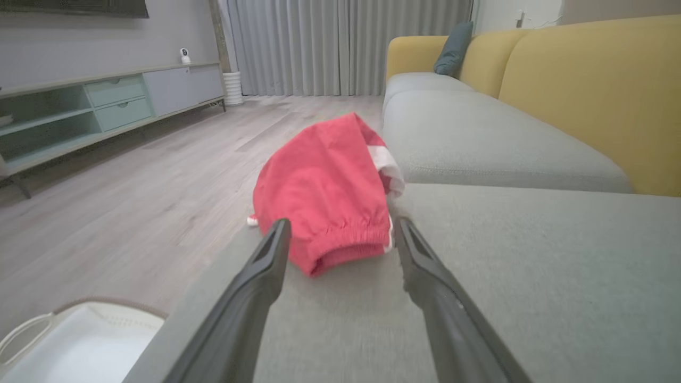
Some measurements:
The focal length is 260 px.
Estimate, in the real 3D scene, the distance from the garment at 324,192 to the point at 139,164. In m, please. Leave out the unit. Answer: 1.84
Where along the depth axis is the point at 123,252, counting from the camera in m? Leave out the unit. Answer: 0.90
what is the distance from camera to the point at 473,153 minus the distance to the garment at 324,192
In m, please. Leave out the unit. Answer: 0.36
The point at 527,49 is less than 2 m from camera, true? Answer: Yes
